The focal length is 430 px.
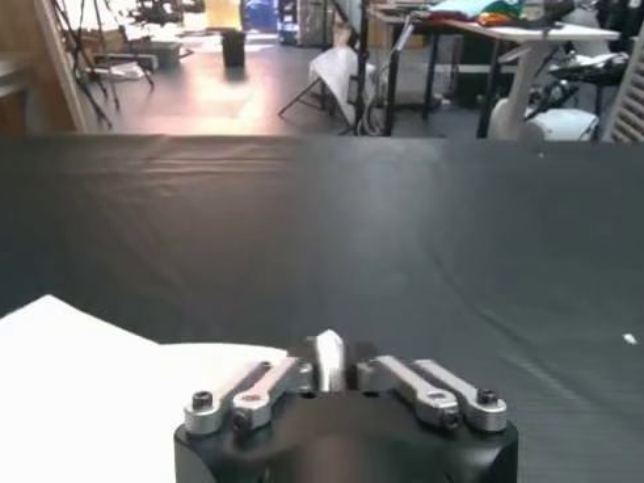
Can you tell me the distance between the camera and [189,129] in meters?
3.06

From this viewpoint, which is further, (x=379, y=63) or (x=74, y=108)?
(x=379, y=63)

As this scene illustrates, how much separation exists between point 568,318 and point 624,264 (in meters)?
0.09

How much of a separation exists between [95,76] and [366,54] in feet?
9.87

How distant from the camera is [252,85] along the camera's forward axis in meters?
4.07

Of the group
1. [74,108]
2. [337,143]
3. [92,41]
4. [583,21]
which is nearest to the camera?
[337,143]

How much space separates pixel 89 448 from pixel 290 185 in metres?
0.27

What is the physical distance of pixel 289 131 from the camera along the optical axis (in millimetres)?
3007

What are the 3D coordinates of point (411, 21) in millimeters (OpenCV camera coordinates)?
(379, -935, 1856)

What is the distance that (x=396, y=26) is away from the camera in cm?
199.1

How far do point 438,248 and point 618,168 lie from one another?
0.848ft

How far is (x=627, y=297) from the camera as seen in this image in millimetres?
273

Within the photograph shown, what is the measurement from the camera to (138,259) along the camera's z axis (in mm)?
298

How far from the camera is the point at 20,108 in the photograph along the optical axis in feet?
3.34

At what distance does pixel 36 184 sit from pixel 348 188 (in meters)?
0.29

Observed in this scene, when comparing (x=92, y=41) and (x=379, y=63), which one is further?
(x=92, y=41)

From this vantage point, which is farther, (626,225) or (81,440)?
(626,225)

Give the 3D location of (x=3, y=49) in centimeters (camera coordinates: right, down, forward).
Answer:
(-87.8, -52.9, 115.9)

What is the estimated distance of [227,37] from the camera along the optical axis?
4754 millimetres

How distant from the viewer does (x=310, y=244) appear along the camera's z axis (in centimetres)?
31.7

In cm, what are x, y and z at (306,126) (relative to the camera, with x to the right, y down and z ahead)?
(-11.4, -81.6, 308.8)

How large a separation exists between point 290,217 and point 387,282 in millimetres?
107

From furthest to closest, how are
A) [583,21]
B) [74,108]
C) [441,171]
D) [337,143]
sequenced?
[583,21]
[74,108]
[337,143]
[441,171]
